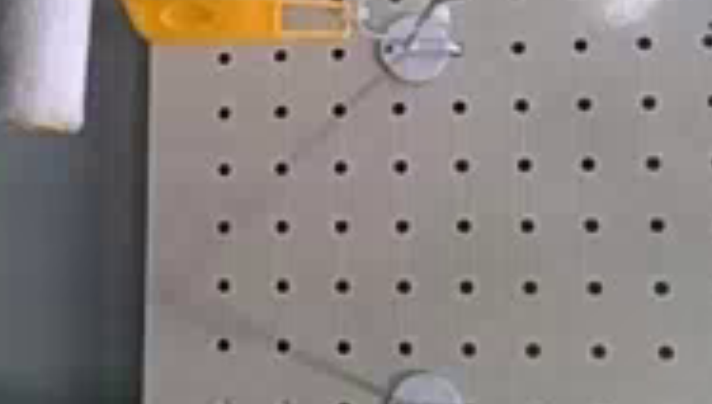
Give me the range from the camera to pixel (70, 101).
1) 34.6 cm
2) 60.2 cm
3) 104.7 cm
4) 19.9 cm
1) 34.6 cm
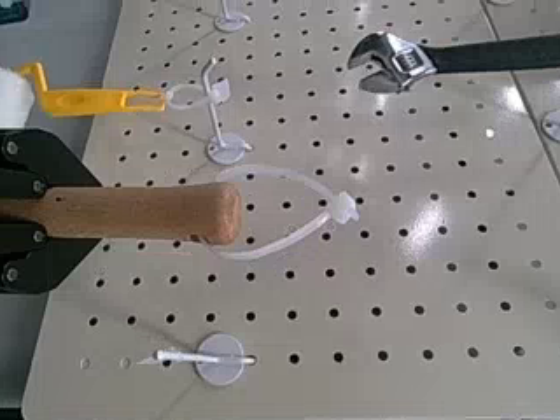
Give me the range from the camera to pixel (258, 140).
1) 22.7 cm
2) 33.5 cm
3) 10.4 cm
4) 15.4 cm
2) 33.5 cm
